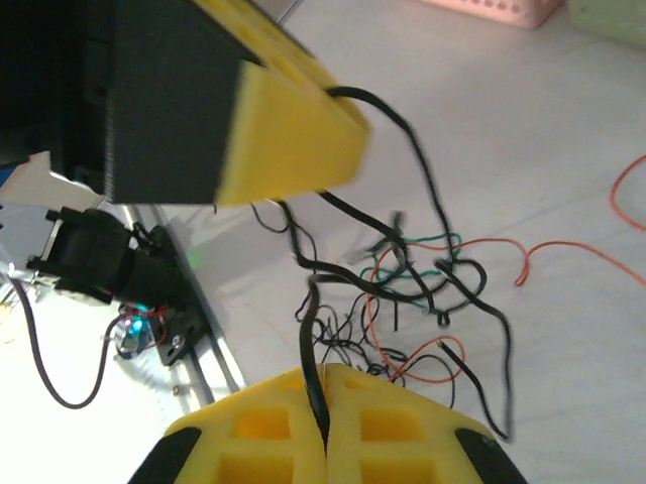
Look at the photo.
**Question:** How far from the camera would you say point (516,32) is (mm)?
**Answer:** 350 mm

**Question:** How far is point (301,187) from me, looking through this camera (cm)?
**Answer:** 10.1 cm

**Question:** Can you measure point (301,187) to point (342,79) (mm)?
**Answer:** 397 mm

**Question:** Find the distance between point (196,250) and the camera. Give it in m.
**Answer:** 0.486 m

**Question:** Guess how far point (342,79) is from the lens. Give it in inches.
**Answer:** 17.9 in

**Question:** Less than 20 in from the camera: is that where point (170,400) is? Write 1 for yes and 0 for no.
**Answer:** 1

